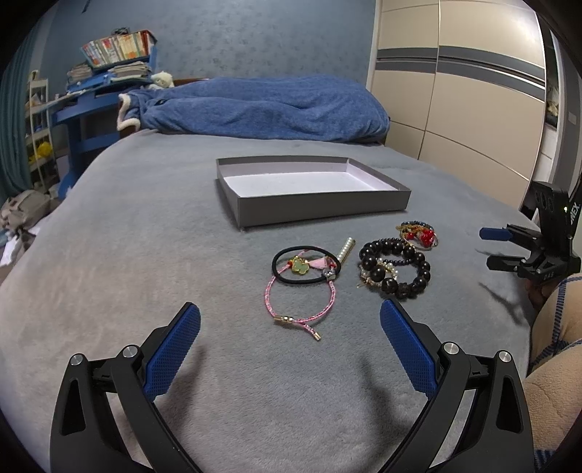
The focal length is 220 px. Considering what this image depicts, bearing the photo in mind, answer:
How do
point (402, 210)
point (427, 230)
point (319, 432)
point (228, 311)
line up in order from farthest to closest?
point (402, 210) > point (427, 230) > point (228, 311) > point (319, 432)

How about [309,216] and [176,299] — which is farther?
[309,216]

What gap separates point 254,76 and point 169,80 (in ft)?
2.211

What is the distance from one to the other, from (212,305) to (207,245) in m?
0.078

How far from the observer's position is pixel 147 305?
13.9 cm

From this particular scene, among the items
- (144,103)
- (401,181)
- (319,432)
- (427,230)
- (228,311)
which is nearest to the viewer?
(319,432)

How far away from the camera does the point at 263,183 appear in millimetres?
370

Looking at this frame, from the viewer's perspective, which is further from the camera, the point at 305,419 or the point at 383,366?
the point at 383,366

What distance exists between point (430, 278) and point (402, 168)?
631 mm

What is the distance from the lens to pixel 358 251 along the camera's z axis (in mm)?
233

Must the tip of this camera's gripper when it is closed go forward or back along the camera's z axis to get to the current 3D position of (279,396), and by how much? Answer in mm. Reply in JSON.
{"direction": "back", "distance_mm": 28}

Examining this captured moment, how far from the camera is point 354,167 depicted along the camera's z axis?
0.465 m

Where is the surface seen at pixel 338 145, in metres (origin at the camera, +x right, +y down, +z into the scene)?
(0.207, -0.416, 0.910)

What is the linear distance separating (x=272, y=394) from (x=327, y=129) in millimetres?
1120

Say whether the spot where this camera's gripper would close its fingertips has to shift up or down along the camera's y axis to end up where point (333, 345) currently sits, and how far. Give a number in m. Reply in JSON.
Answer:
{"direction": "down", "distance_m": 0.035}

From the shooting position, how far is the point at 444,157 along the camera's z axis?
1.238 metres

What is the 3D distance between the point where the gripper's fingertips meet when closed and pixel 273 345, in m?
0.034

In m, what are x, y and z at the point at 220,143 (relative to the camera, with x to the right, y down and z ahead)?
(-0.234, -0.318, 0.665)

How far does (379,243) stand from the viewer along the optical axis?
22.8 centimetres

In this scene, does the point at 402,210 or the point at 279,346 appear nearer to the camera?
the point at 279,346

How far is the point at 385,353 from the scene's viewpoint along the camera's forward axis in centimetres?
13.0

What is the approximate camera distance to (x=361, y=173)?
44.9cm

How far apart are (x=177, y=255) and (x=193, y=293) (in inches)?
2.15

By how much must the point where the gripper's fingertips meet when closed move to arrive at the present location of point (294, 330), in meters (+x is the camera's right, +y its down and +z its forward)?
(0.003, 0.026, 0.013)

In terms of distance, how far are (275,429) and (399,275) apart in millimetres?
179

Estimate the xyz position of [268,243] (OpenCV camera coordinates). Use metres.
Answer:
(-0.023, 0.003, 0.229)

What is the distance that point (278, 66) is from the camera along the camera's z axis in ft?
4.715
